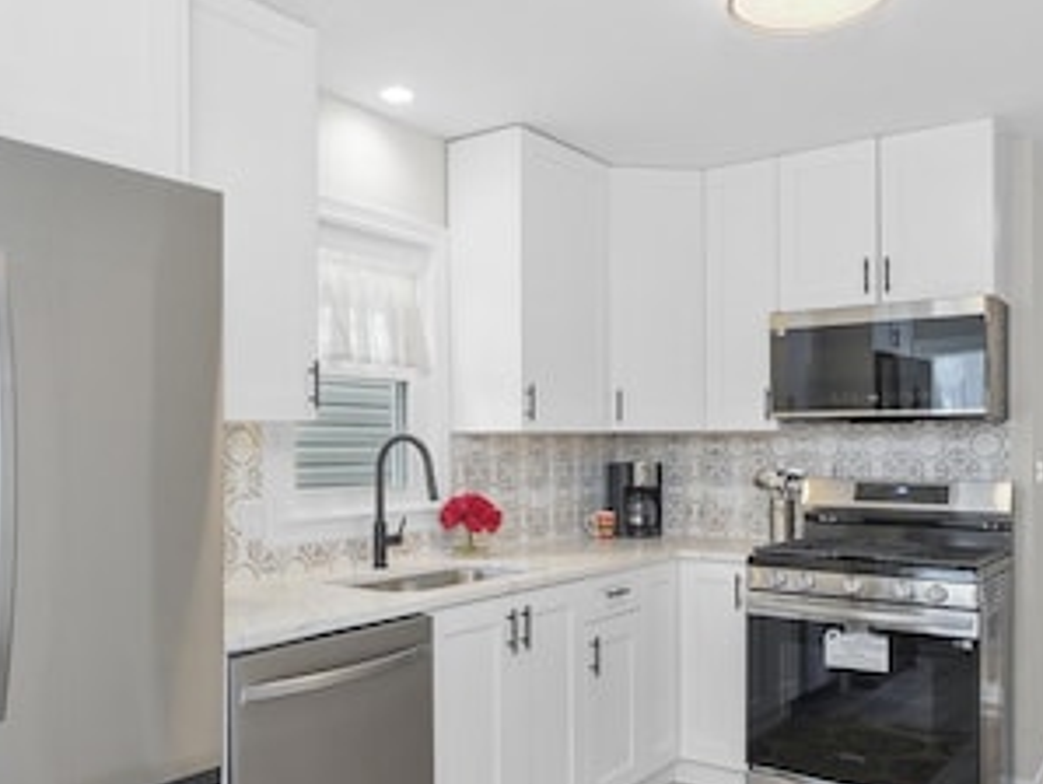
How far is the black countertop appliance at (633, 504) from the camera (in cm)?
428.1
